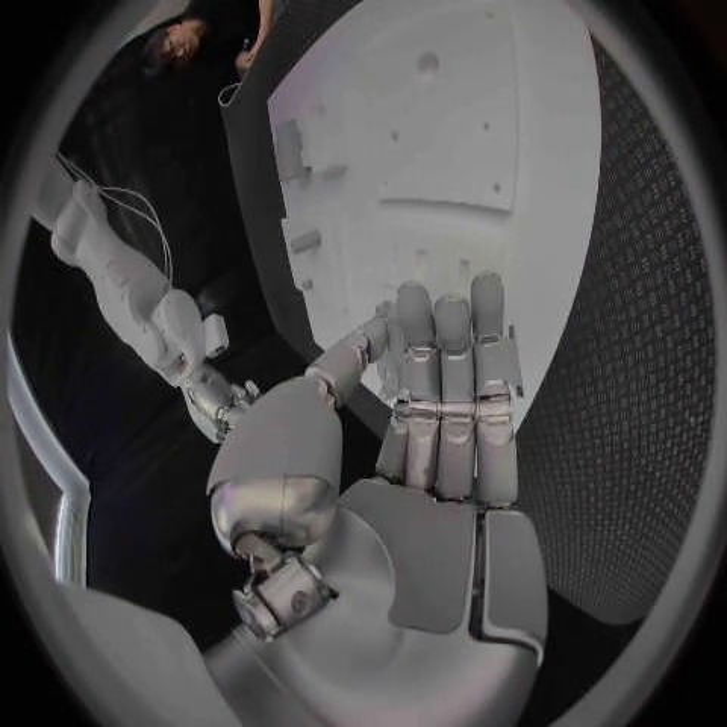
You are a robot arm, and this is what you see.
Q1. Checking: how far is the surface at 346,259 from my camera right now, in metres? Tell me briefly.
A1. The surface at 346,259 has a depth from the camera of 0.227m.

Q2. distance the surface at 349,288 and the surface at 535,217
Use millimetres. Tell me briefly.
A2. The surface at 535,217 lies at a distance from the surface at 349,288 of about 205mm.

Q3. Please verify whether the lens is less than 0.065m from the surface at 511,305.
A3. No.

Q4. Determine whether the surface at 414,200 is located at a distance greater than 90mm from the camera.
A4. Yes.

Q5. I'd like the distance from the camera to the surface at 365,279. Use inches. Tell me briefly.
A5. The depth of the surface at 365,279 is 8.6in.

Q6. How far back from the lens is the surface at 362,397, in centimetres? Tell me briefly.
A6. The distance between the lens and the surface at 362,397 is 37.5cm.

